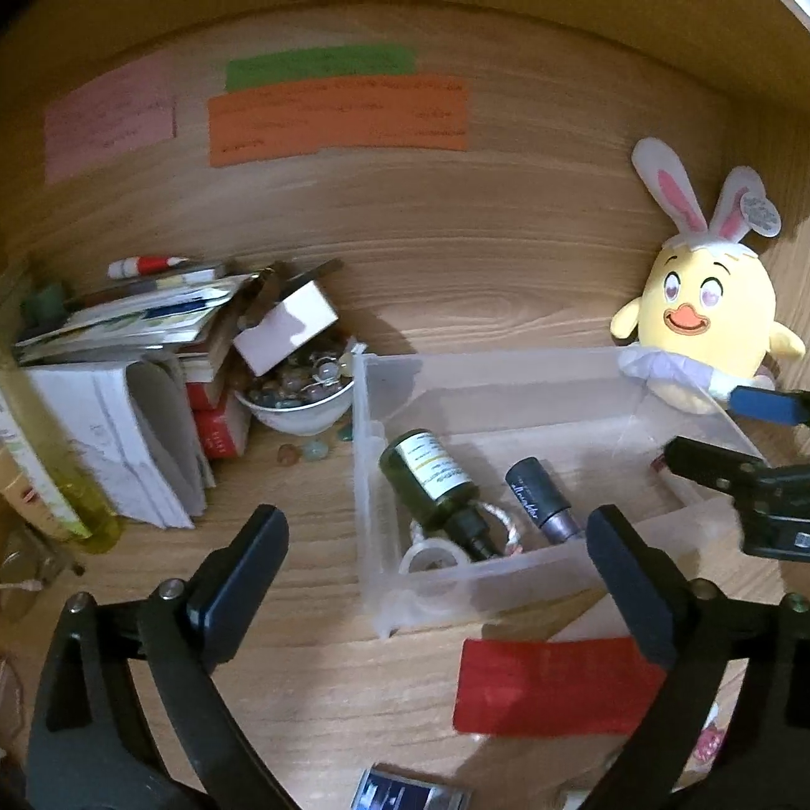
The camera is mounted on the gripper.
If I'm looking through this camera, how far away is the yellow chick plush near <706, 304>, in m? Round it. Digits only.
0.27

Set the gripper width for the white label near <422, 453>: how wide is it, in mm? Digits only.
24

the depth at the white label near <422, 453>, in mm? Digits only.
220

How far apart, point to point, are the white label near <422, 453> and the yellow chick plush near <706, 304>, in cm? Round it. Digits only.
28

